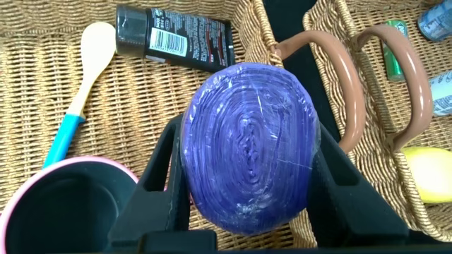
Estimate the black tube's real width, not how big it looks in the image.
5.3 centimeters
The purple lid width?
5.1 centimeters
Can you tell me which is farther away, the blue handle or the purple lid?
the blue handle
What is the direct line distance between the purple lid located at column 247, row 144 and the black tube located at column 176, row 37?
18.5 centimeters
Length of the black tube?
12.8 centimeters
